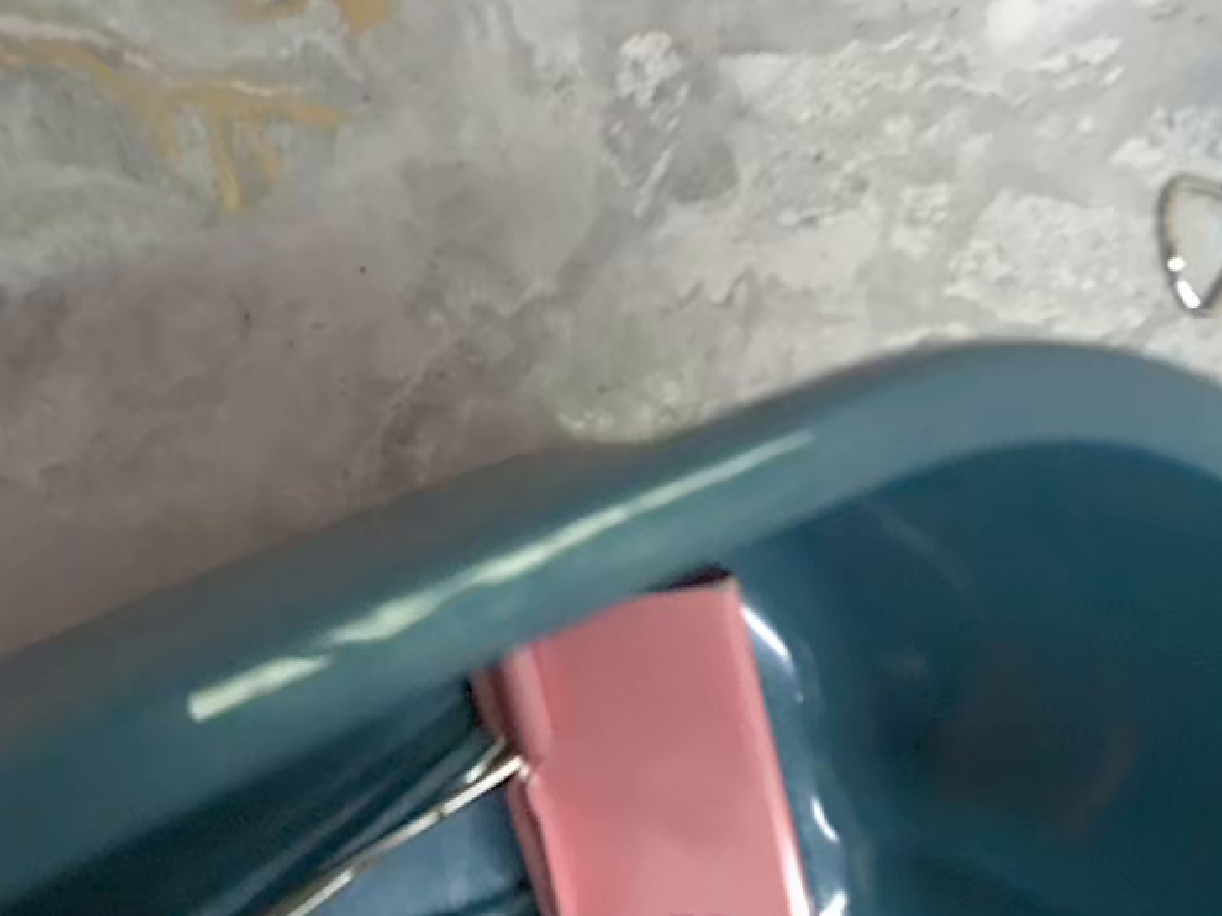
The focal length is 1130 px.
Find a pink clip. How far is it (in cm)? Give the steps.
Pixel: (644, 779)
Edges: (534, 886), (789, 807)
Apparent span = √((789 − 534)² + (886 − 807)²) = 267 px
Real span ≈ 2.7 cm
Depth = focal length × real span ÷ apparent span = 1130 × 2.7 ÷ 267 = 11.4 cm
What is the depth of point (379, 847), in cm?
11.2
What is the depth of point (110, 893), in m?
0.10
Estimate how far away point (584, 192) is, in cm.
12.5
